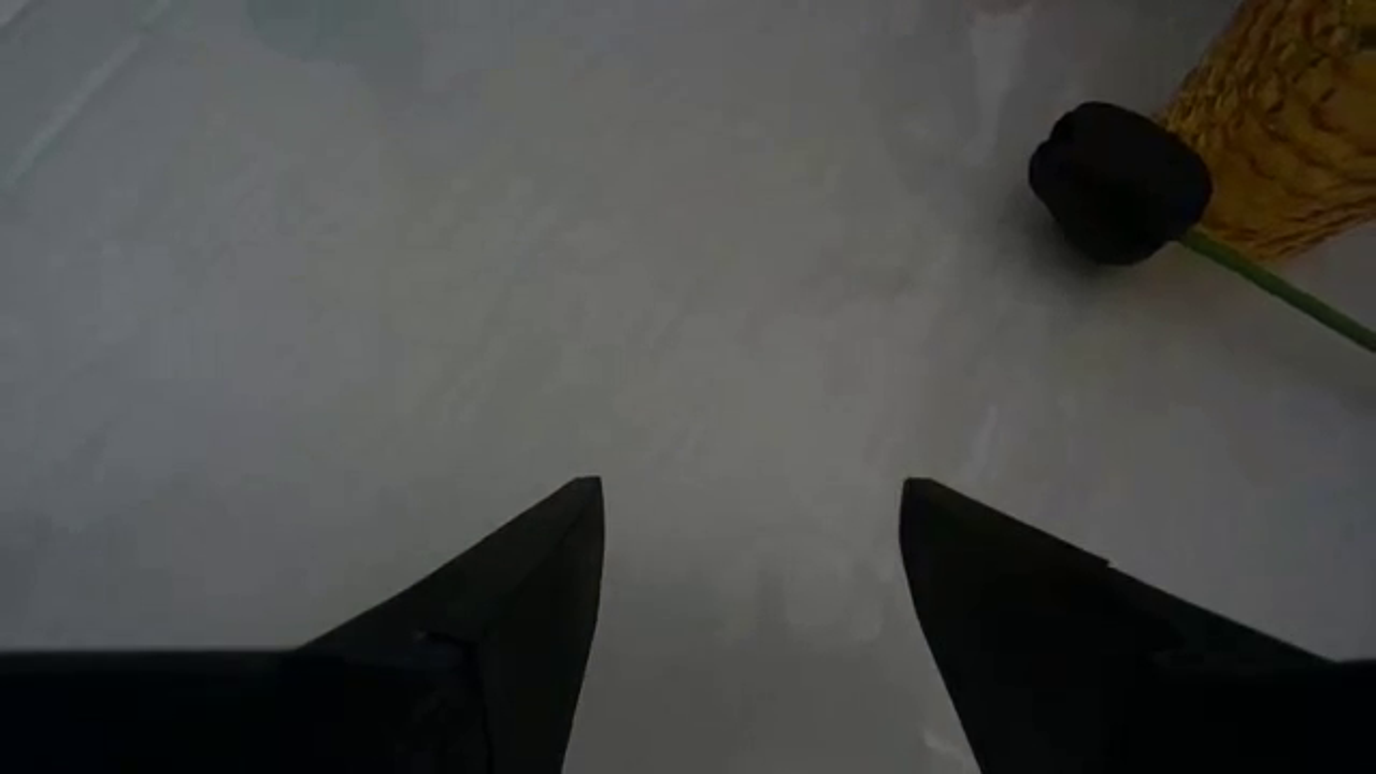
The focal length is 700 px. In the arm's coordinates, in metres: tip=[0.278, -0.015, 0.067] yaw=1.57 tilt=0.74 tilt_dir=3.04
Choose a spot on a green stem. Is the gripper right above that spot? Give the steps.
Green stem: pixel (1215, 250)
Spot straight below the gripper: (709, 576)
Gap right in the picture ≈ 0.141 m
Gap up in the picture ≈ 0.087 m
Picture right, in the arm's axes = (cos(yaw), sin(yaw)) = (cos(1.57), sin(1.57)) = (0.001, 1.000)
Picture up, in the arm's axes = (-sin(yaw), cos(yaw)) = (-1.000, 0.001)
Move = gap right · picture right + gap up · picture up = 0.141 · (0.001, 1.000) + 0.087 · (-1.000, 0.001) = (-0.087, 0.141) m
Goal = tip + move = (0.278, -0.015) + (-0.087, 0.141) = (0.191, 0.126) m
Distance to move = √((-0.087)² + 0.141²) = 0.166 m
Lined up (within 0.02 m)? 0.166 ≥ 0.02, so no
